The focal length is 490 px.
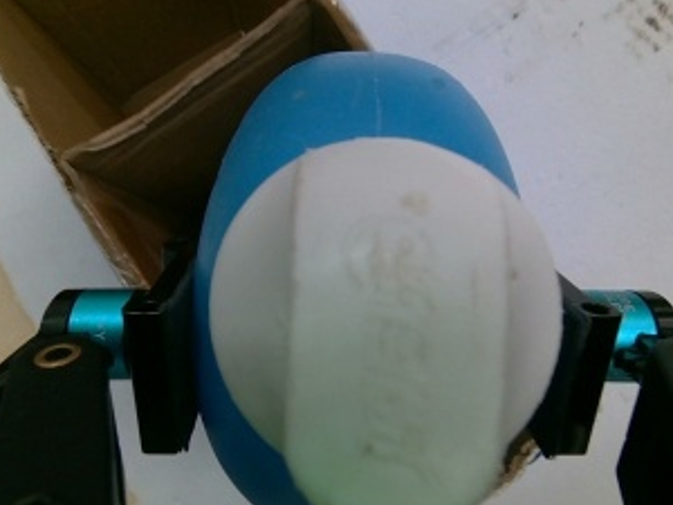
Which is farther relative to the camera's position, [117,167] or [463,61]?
[463,61]

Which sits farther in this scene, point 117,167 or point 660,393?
point 117,167

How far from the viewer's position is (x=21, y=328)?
0.322 metres

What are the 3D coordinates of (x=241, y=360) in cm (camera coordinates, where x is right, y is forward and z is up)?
(-1.3, 6.5, -1.5)

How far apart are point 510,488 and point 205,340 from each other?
28.2cm

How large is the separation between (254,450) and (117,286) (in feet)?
0.887

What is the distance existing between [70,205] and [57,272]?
47 millimetres

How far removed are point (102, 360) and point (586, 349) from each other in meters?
0.076

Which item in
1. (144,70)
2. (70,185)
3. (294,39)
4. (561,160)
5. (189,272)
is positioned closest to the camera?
(189,272)

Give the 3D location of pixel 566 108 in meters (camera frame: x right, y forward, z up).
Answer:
(0.146, 0.319, 0.092)

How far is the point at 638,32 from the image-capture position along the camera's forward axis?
32.4 cm

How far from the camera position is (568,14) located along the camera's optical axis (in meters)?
0.324

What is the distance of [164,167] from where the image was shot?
0.639ft

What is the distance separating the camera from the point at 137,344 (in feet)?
0.250

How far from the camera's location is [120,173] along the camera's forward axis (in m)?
0.173

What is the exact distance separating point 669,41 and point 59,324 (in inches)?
15.20

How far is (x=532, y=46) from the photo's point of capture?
32.2 cm

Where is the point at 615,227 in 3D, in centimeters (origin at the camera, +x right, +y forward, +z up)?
(17.4, 31.4, 1.5)

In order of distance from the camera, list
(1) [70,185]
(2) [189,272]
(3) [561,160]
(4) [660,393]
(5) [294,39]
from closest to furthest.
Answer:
(4) [660,393] → (2) [189,272] → (1) [70,185] → (5) [294,39] → (3) [561,160]

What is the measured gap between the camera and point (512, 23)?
323mm

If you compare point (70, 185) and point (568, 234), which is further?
point (568, 234)

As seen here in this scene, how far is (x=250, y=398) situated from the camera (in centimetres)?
6.5

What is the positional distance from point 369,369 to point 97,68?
279 millimetres
